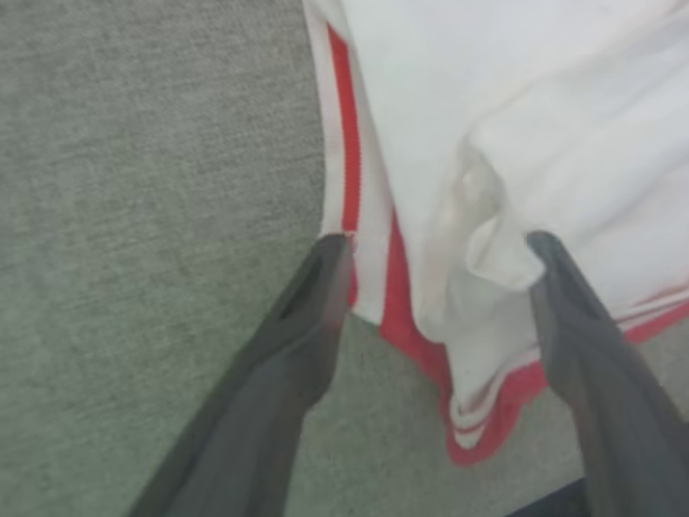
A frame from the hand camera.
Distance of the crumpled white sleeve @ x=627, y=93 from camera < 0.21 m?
yes
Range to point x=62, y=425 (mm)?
119 mm
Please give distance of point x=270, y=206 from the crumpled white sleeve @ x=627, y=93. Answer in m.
0.085 m
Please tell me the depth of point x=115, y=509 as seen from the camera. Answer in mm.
122 mm
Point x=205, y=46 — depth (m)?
0.119 m
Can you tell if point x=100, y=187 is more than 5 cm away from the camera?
yes
